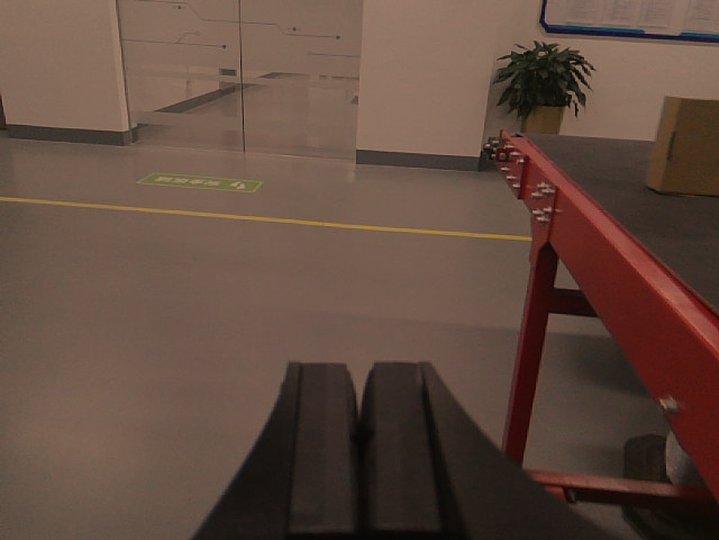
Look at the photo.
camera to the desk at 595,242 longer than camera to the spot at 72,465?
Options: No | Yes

No

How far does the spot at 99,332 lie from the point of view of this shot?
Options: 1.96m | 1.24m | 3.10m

1.96m

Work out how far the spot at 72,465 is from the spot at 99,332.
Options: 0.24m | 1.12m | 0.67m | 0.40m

0.67m

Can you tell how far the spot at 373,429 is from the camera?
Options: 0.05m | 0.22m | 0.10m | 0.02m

0.10m

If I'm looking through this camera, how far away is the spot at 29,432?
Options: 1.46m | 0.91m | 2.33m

1.46m

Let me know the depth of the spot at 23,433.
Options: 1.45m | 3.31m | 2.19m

1.45m

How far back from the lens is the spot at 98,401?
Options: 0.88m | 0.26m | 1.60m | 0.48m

1.60m

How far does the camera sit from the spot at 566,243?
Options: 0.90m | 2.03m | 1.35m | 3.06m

0.90m

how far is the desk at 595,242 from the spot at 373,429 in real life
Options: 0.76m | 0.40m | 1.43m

0.76m

